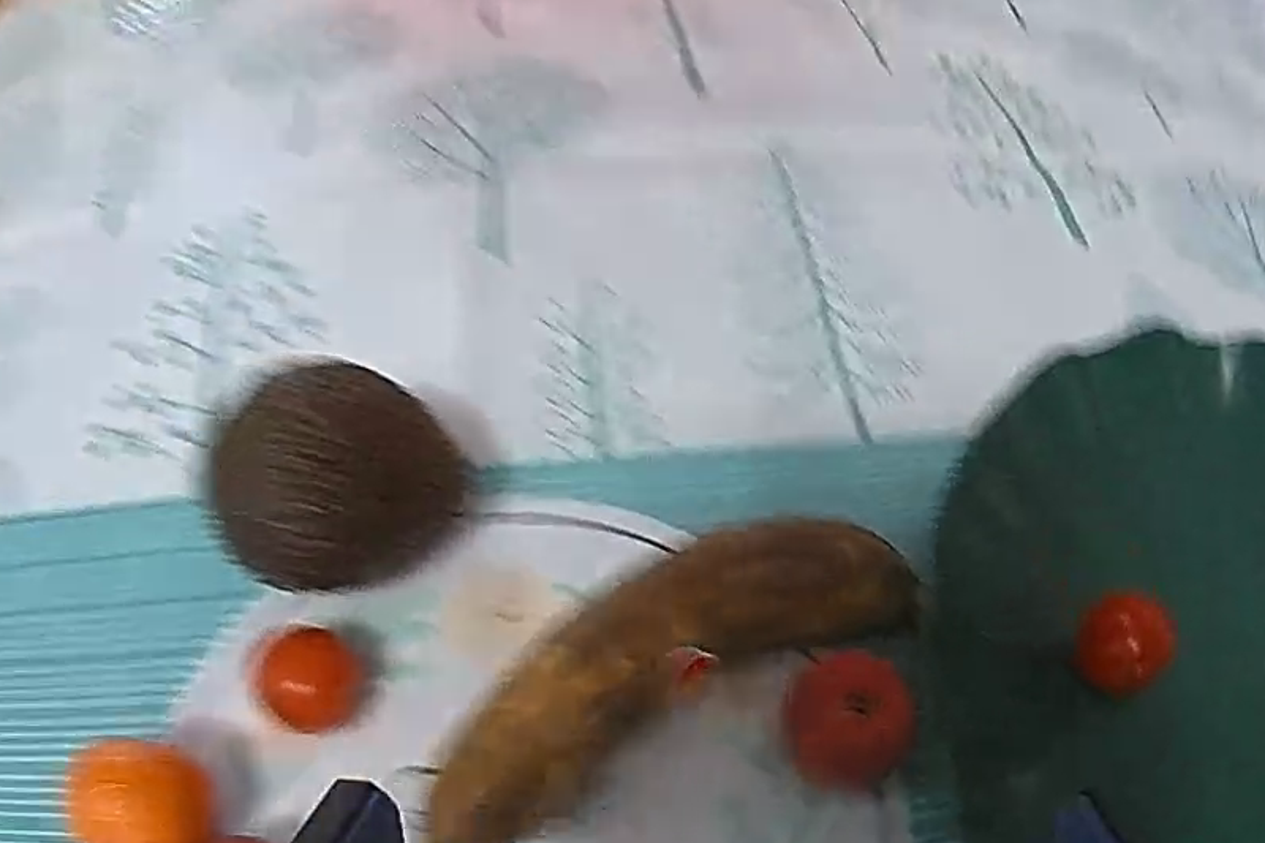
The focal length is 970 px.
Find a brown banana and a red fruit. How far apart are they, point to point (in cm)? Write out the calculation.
Brown banana: pixel (658, 657), depth ≈ 22.7 cm
Red fruit: pixel (851, 717), depth ≈ 22.9 cm
Offset across the image ≈ 4.8 cm
Depth offset = 22.9 − 22.7 = 0.2 cm
Total distance = √(offset across the image² + depth offset²) = √(4.8² + 0.2²) = 4.8 cm
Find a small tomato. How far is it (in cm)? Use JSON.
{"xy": [307, 679], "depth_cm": 22.5}
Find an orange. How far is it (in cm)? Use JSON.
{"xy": [139, 807], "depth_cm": 19.3}
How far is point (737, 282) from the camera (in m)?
0.33
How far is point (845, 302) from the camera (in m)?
0.33
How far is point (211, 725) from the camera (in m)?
0.24
